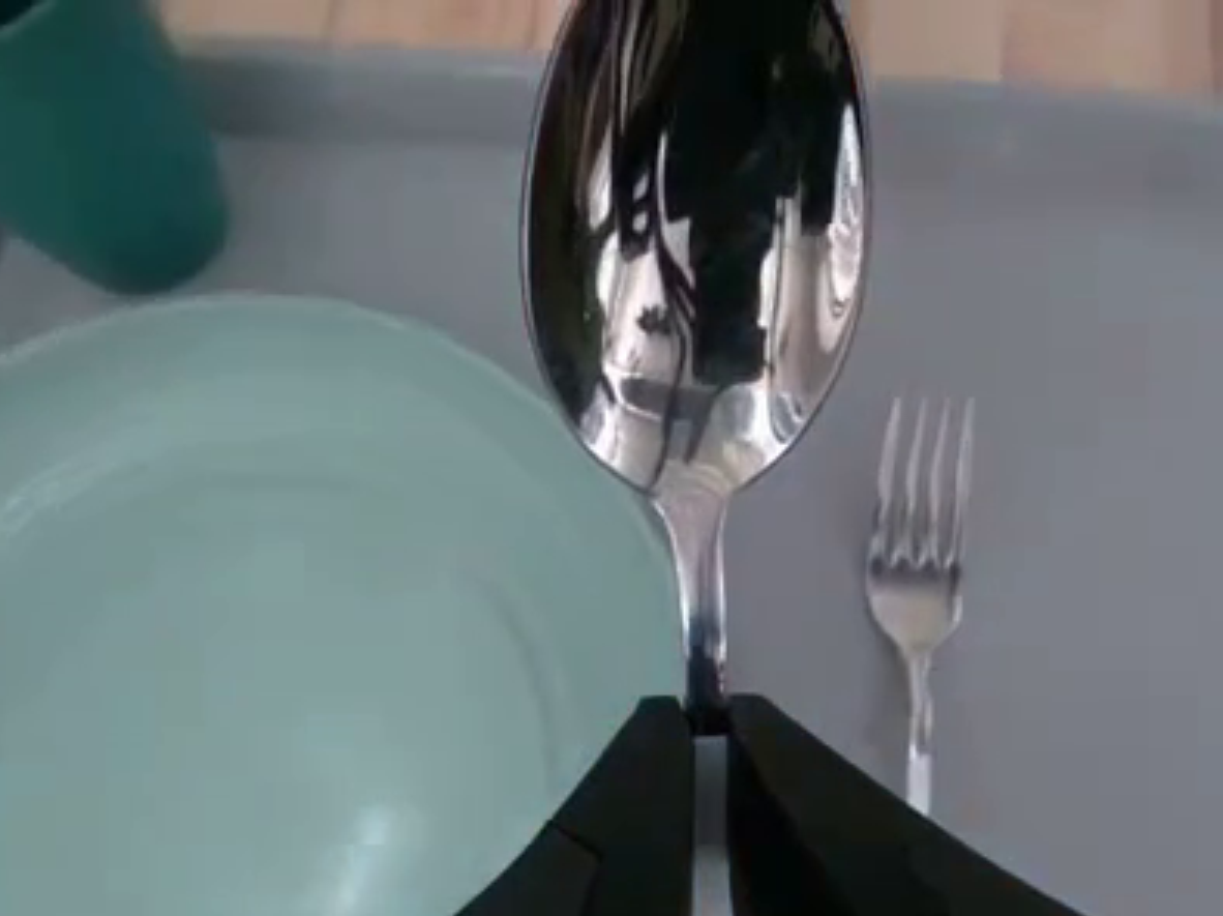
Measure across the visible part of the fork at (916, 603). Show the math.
Physical size ≈ 2.5 cm
Endpoints: (867, 600), (960, 606)
Size in pixels = √((960 - 867)² + (606 - 600)²) = 93 px
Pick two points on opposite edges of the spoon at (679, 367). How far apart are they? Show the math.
Physical size ≈ 3.1 cm
Endpoints: (544, 367), (839, 367)
Size in pixels = 839 - 544 = 295 px
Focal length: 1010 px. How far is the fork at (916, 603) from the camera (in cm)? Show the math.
Distance from the camera = focal length · physical size / size in pixels = 1010 · 2.5 / 93 = 27.2 cm
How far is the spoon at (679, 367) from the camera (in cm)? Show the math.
Distance from the camera = focal length · physical size / size in pixels = 1010 · 3.1 / 295 = 10.6 cm
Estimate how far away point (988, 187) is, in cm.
30.8
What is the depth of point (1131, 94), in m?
0.296
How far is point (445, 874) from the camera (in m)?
0.251
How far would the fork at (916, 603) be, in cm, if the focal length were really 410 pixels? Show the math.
Distance from the camera = focal length · physical size / size in pixels = 410 · 2.5 / 93 = 11.0 cm
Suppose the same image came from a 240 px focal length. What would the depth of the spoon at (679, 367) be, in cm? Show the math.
Distance from the camera = focal length · physical size / size in pixels = 240 · 3.1 / 295 = 2.5 cm
